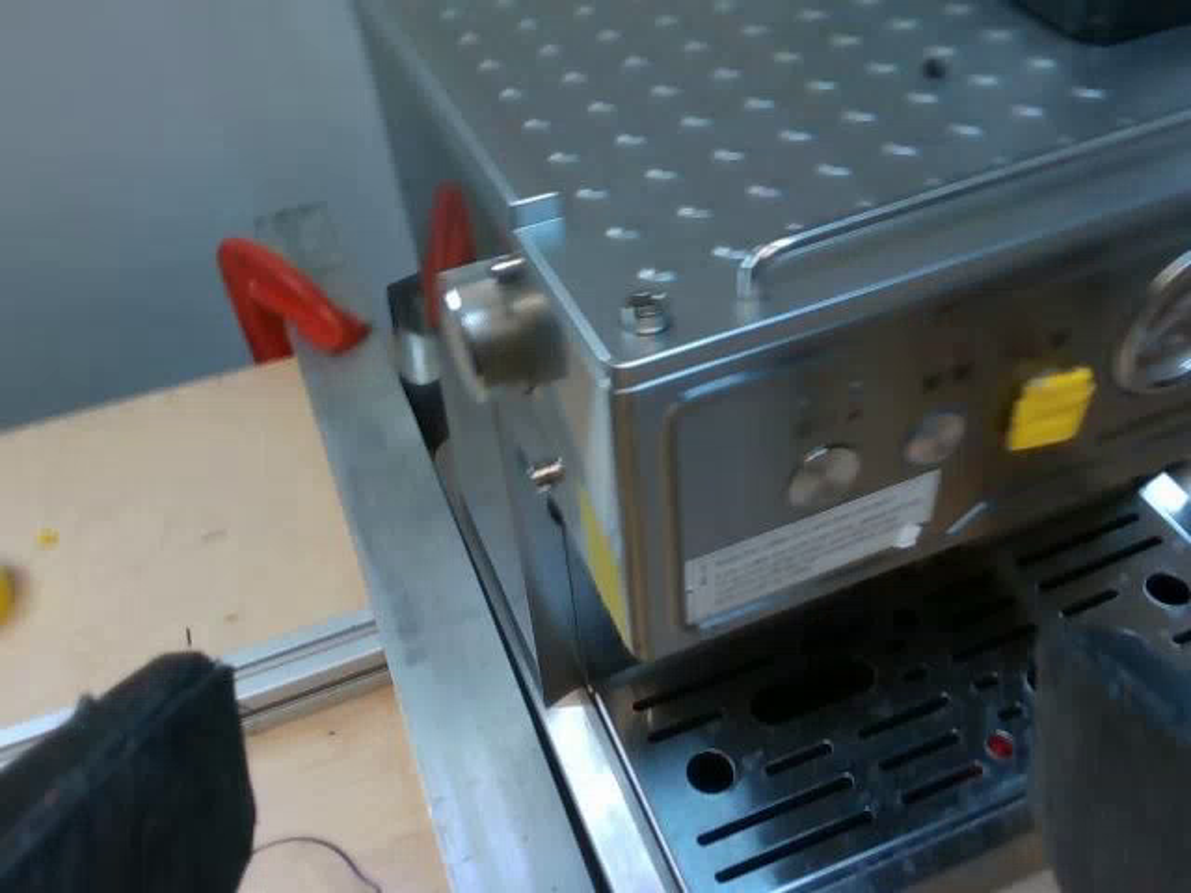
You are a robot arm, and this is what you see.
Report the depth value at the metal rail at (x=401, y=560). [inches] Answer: 21.0 inches
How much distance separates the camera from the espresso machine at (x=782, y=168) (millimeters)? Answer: 260 millimeters
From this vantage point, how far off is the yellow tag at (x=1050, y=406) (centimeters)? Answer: 26.7 centimeters
